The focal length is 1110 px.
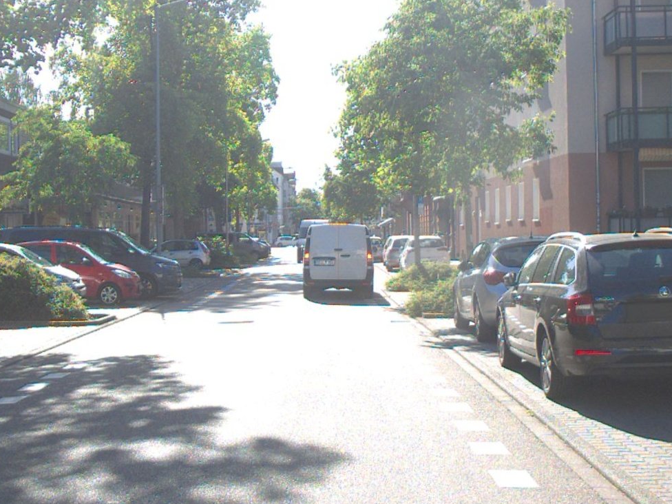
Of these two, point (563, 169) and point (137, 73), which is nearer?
point (563, 169)

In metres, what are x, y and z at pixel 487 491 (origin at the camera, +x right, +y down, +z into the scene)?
(0.92, 1.38, 6.80)

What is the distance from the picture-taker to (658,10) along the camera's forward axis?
1256 inches

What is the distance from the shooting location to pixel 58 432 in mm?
9199

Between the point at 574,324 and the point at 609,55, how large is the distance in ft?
83.3

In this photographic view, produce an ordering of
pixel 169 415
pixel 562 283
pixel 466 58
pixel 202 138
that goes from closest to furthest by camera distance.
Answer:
1. pixel 169 415
2. pixel 562 283
3. pixel 466 58
4. pixel 202 138

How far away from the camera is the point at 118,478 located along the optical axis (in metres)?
7.26

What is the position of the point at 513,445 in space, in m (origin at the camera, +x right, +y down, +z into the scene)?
(1.31, 1.36, 8.28)

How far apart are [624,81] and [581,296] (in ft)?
82.7

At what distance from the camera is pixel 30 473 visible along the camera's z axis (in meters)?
7.50

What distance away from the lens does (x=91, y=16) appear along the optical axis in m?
22.0

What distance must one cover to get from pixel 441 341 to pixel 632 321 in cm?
705

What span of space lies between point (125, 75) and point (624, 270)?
37313 millimetres

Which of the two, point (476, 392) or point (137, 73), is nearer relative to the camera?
point (476, 392)

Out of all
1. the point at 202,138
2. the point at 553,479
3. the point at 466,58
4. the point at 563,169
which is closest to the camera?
the point at 553,479

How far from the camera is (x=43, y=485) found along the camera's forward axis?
23.5 feet

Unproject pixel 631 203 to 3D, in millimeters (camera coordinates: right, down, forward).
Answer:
(8926, -1404, 33732)

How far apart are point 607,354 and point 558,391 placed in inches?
36.7

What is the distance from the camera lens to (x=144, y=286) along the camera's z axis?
93.6 ft

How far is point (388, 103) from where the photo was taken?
843 inches

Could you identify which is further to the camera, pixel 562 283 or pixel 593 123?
pixel 593 123

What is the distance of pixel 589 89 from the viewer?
33652 mm

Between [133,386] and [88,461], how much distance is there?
418 centimetres
